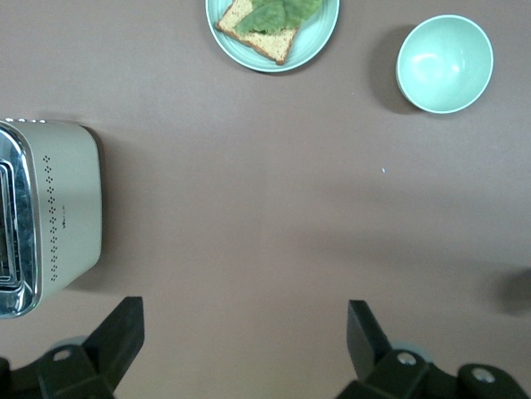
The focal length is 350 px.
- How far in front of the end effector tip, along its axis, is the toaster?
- 26.3 cm.
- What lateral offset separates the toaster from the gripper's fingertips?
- Left 27.0 cm.
